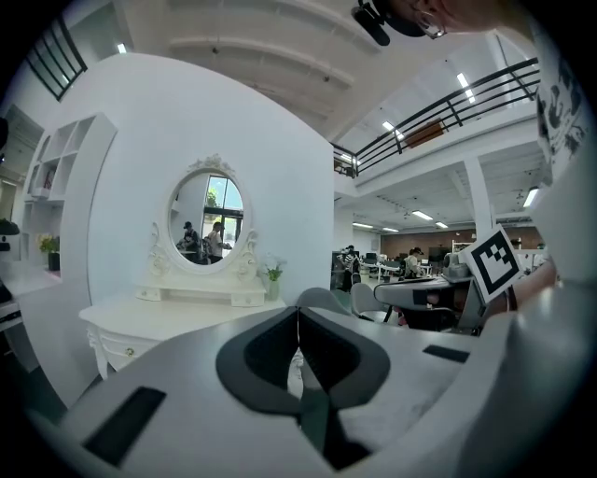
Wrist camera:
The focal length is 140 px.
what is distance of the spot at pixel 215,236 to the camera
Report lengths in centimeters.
~77.6 cm
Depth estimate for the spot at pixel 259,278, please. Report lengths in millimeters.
~823 mm
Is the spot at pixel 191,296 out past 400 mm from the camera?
Yes
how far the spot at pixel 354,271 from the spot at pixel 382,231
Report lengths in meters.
~2.404 m
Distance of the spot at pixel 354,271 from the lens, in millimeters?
~4228 mm
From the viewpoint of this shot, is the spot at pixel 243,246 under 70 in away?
Yes
